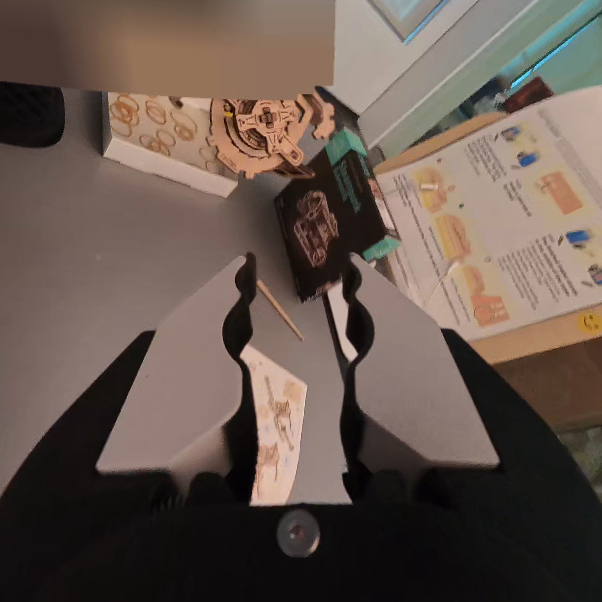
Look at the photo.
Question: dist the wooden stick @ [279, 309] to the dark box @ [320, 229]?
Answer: 13.1 centimeters

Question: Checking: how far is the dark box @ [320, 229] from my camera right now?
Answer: 51.1 centimeters

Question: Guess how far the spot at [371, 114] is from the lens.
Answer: 345.8 centimeters

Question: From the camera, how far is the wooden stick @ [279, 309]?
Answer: 49.1 centimeters

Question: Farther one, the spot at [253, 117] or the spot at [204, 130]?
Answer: the spot at [204, 130]

